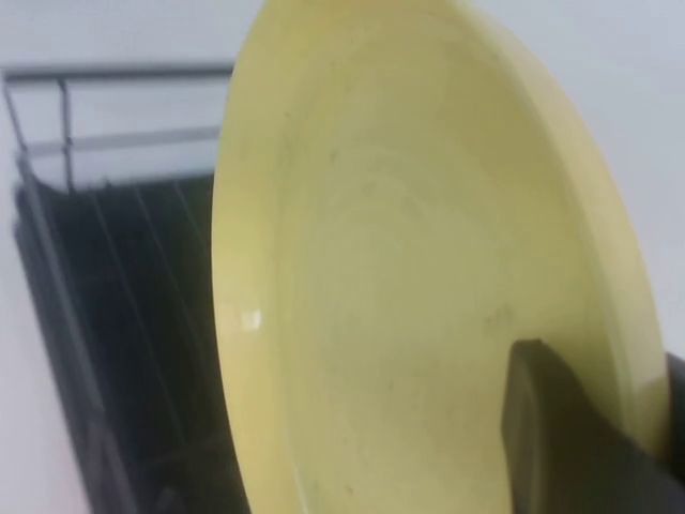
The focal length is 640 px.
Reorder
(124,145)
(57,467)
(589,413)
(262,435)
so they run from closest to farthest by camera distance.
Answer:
(589,413) < (262,435) < (57,467) < (124,145)

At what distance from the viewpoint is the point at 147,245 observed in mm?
454

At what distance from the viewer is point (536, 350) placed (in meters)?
0.109

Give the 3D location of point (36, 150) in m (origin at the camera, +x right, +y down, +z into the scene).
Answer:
(-0.222, -0.085, 0.489)

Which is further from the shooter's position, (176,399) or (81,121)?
(81,121)

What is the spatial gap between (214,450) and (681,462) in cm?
31.8

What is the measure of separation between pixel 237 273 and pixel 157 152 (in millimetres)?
301

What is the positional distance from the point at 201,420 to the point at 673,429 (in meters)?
0.325

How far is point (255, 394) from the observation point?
0.831ft

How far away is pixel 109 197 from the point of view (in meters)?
0.473

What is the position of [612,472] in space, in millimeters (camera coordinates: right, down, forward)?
(31, 23, 72)

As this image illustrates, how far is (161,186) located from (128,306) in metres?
0.114

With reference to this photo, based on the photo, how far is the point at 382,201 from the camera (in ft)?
0.633

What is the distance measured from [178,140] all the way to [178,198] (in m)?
0.067

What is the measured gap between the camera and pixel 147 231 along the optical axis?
0.462 m

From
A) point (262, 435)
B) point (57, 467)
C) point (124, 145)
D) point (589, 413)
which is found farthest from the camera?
point (124, 145)

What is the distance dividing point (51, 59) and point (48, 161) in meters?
0.121

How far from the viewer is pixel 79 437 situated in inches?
15.17

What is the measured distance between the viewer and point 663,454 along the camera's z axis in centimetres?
9.7

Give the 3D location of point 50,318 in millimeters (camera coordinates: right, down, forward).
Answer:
(-180, 35, 415)

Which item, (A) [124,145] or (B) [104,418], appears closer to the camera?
(B) [104,418]

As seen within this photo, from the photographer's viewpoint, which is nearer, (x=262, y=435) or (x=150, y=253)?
(x=262, y=435)

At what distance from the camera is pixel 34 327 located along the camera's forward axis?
0.424 m
